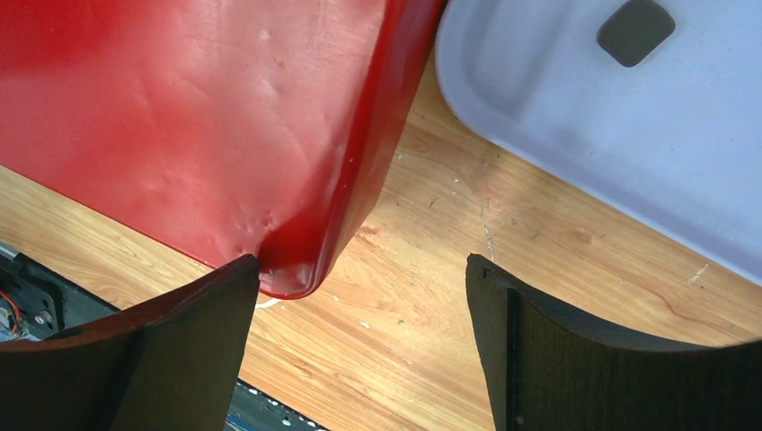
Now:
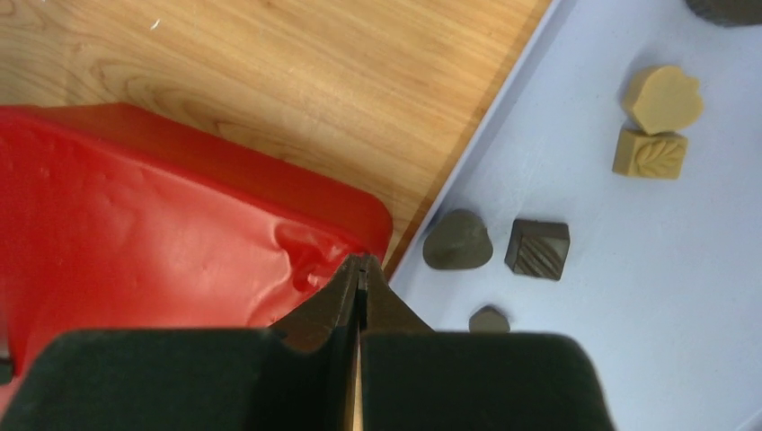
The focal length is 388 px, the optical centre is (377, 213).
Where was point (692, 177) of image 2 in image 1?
out of view
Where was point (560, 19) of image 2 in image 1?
out of view
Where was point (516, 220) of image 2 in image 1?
out of view
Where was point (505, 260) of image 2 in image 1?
out of view
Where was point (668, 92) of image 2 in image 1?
out of view
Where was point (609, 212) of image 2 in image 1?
out of view
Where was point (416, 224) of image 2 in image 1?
out of view
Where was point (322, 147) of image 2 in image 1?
out of view
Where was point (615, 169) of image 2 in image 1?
out of view
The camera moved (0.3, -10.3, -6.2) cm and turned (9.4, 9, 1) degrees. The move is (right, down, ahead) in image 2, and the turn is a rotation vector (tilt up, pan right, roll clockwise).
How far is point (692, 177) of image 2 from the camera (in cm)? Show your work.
Same point in image 1: out of view, so can't triangulate
Depth ≈ 17.8 cm
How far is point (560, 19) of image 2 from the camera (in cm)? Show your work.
Same point in image 1: out of view, so can't triangulate
Depth ≈ 16.5 cm
